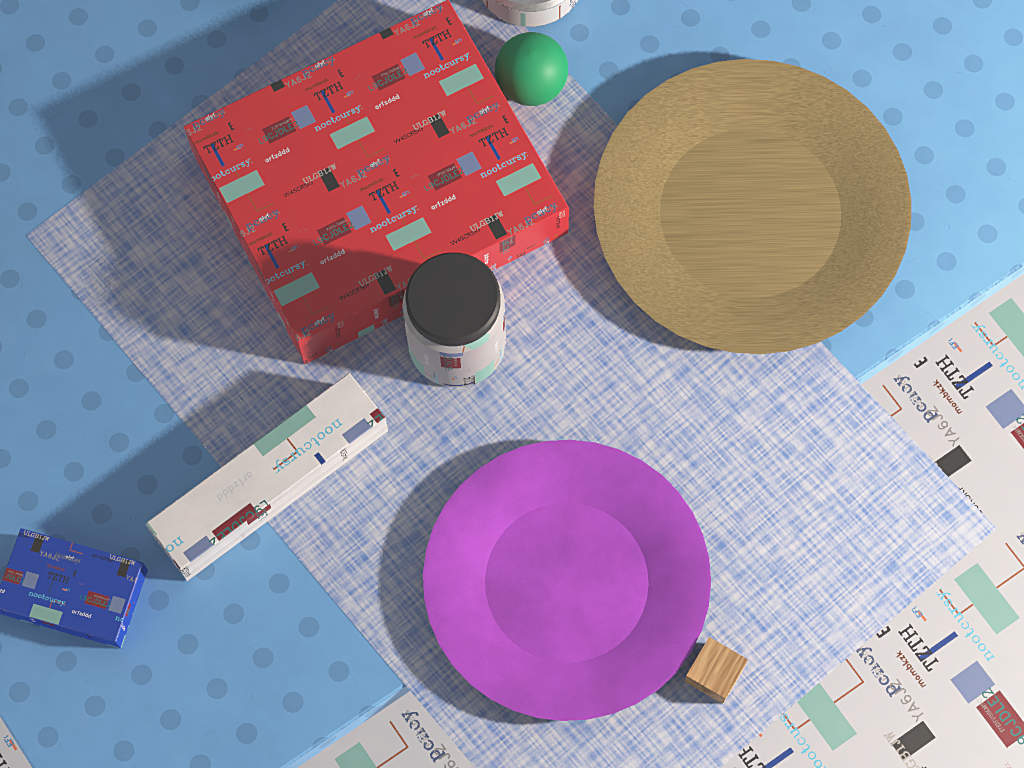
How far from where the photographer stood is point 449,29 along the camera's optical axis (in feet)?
6.083

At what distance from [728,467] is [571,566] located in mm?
140

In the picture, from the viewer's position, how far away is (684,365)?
1.825m

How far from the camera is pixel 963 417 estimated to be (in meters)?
2.502

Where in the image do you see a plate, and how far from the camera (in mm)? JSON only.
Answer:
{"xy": [752, 206], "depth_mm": 1860}

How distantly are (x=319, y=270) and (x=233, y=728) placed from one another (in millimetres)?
340

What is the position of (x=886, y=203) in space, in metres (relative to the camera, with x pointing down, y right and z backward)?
(-0.137, 0.285, -1.847)

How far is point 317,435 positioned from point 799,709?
2.687ft

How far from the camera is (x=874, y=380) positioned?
8.251ft

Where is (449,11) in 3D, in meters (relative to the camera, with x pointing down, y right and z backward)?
(-0.285, -0.048, -1.859)

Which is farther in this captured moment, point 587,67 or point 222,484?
point 587,67

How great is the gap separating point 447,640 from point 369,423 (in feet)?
0.552

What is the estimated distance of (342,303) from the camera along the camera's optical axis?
5.862ft

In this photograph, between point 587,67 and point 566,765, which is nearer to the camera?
point 566,765

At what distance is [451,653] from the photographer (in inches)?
68.60

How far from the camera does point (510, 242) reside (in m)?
1.813

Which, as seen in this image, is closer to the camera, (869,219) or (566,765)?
(566,765)

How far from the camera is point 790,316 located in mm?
1824
